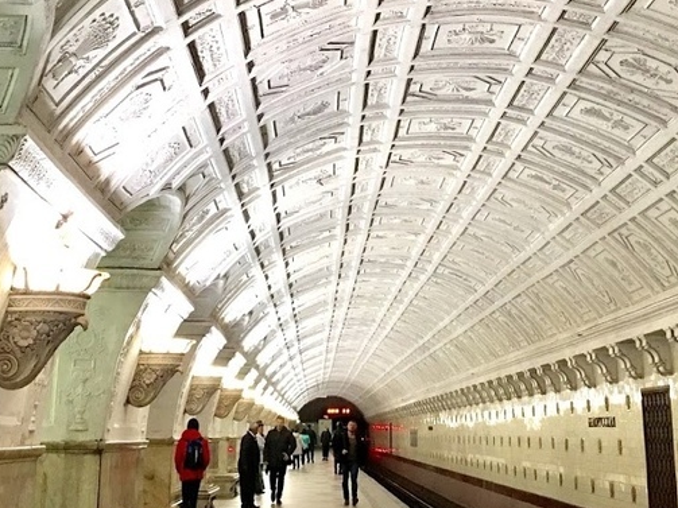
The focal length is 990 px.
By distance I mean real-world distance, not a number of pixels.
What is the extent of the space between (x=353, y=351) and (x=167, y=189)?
31.2m

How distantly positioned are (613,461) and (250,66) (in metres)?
11.7

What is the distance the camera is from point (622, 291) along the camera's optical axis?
622 inches

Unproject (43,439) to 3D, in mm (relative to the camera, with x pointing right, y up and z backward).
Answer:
(-3698, -2308, -12662)

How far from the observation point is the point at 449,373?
33.2 m

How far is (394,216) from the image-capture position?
60.4ft

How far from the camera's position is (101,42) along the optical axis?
7.35 metres

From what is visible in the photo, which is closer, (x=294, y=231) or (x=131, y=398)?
(x=131, y=398)

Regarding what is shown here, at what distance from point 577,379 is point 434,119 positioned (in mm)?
8975

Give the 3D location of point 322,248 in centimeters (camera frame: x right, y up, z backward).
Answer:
(-33, 13, -2009)

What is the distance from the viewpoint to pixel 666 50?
955cm

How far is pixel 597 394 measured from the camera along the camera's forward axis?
18877 millimetres

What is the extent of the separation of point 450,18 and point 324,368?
41358 mm

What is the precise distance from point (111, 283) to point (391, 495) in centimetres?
2269

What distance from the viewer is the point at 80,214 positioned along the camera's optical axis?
8918mm

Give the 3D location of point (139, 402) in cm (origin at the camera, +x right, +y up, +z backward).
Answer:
(-286, -211, -1445)

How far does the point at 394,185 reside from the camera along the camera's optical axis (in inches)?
641

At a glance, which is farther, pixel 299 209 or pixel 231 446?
pixel 231 446

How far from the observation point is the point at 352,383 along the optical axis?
6082 cm

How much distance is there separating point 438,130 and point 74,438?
245 inches

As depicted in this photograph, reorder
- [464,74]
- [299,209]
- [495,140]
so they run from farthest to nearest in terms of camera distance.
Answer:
[299,209] → [495,140] → [464,74]

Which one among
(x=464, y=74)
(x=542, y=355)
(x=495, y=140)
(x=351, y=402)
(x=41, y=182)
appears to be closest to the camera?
(x=41, y=182)

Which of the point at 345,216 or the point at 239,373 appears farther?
the point at 239,373
